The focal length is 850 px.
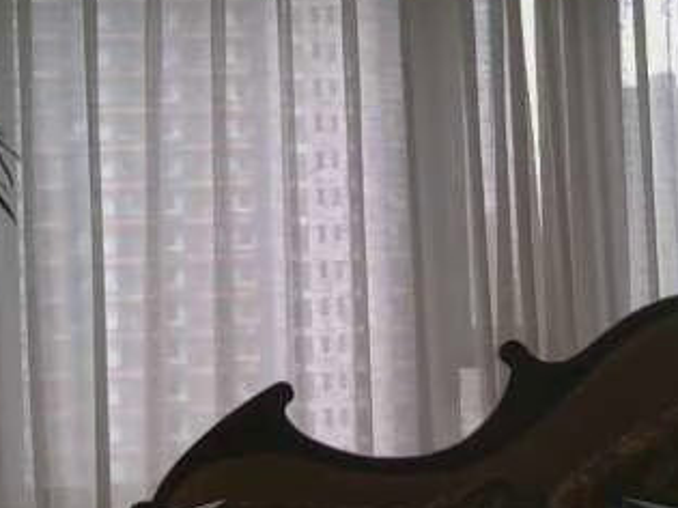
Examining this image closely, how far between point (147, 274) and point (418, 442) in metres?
0.937

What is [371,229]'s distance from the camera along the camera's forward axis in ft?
8.396

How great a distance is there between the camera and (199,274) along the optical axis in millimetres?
2513

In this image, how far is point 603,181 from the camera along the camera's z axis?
2.645 metres

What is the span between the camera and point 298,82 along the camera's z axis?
2.593m

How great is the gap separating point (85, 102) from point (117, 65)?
144 mm

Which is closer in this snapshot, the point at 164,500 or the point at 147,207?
the point at 164,500

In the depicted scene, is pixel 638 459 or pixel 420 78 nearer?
pixel 638 459

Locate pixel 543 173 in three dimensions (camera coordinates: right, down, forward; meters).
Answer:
(0.635, -0.250, 2.632)

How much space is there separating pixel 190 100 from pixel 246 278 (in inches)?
21.78

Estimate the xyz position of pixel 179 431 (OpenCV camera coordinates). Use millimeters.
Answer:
(-465, 518, 2461)

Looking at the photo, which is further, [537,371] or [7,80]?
[7,80]

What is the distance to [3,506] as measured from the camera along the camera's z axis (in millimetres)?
2424

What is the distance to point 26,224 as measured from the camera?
8.169 feet

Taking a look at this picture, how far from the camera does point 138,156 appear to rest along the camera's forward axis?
8.336ft

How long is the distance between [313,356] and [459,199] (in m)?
0.650

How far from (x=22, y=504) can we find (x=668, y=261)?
81.85 inches

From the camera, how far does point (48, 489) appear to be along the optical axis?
2.421m

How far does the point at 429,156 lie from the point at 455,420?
2.640 ft

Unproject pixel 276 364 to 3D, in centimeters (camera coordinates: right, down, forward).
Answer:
(-18.4, 32.7, 249.0)

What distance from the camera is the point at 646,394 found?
188.9cm
